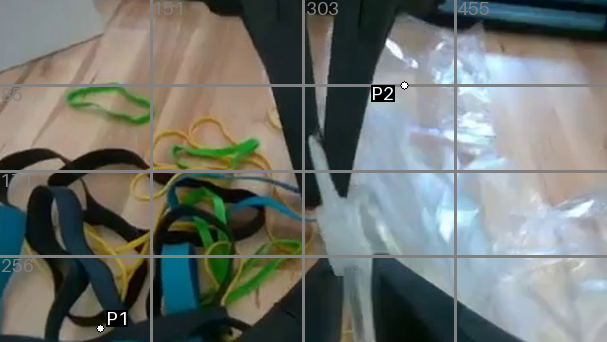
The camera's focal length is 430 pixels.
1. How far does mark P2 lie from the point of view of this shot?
0.398 m
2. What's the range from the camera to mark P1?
0.249 m
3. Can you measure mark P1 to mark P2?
0.312 m
